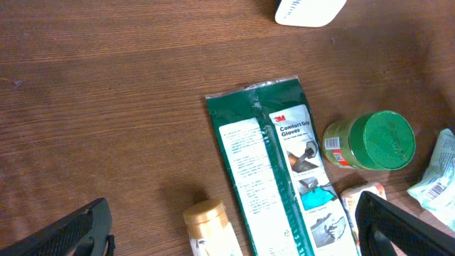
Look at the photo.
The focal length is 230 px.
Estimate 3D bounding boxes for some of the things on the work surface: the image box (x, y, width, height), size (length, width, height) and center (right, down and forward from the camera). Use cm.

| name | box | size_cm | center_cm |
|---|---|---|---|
| green tin can | [323, 110, 93, 61] | [7.1, 6.4, 8.5] | [16.8, 2.0, 29.3] |

